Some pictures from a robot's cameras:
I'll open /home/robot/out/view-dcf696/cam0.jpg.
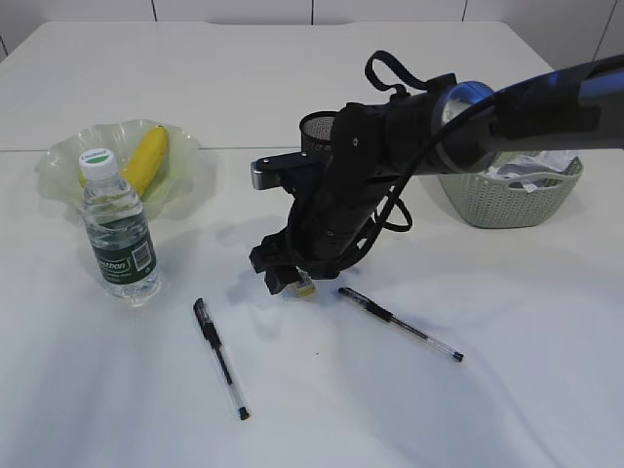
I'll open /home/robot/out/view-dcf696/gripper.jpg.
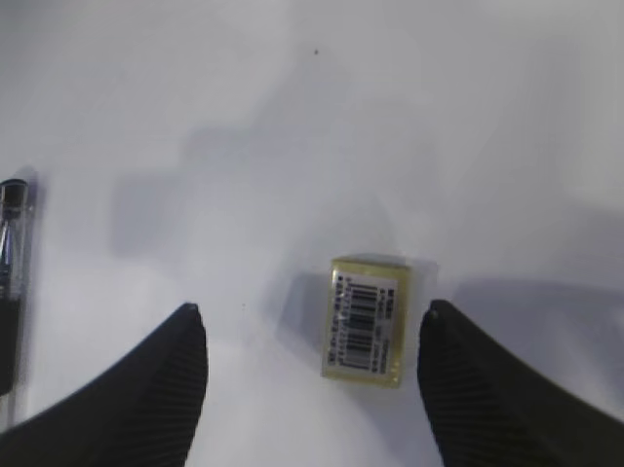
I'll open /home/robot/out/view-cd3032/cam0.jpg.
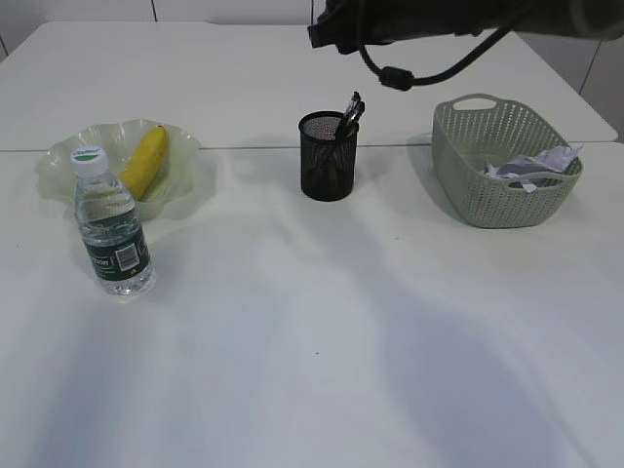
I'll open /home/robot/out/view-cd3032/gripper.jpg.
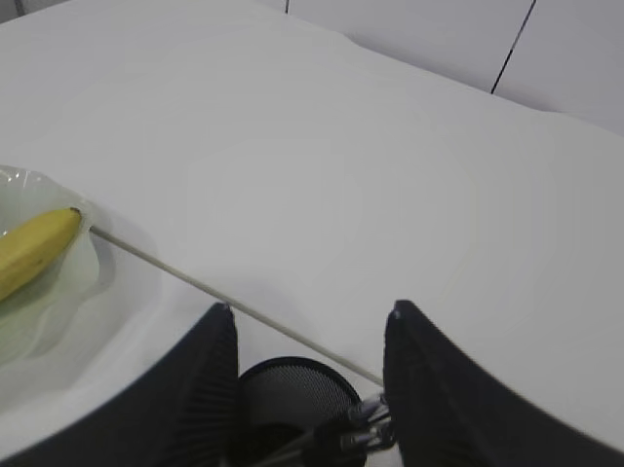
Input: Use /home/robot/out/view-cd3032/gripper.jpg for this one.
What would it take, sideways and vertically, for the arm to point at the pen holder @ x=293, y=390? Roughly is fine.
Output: left: 0 inches; down: 6 inches
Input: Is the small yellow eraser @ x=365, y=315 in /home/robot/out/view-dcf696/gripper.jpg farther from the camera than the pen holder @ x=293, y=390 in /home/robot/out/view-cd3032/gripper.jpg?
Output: no
